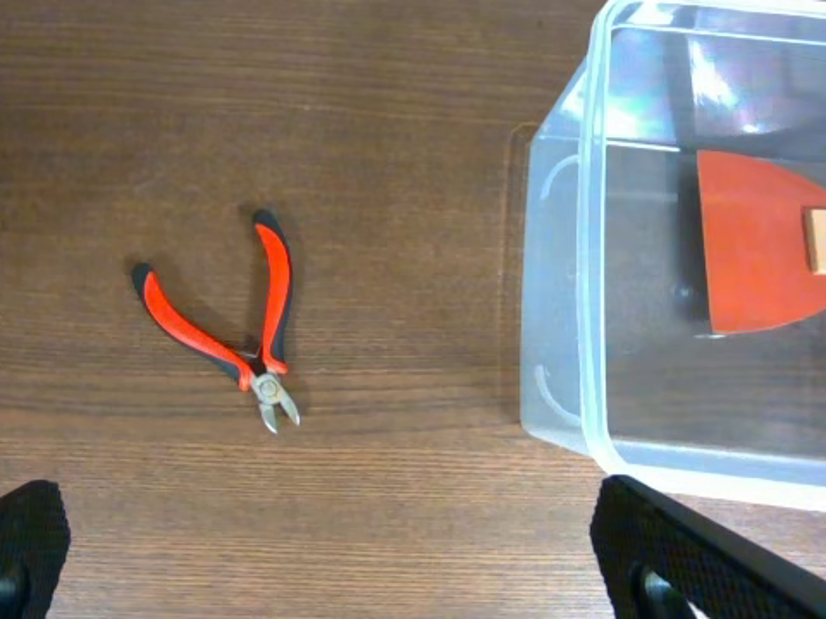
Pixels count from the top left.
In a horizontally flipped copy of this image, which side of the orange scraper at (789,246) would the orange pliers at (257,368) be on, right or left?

right

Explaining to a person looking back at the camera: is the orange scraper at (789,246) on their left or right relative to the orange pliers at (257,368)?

left

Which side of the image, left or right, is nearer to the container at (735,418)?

right

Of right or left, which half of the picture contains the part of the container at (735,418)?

right

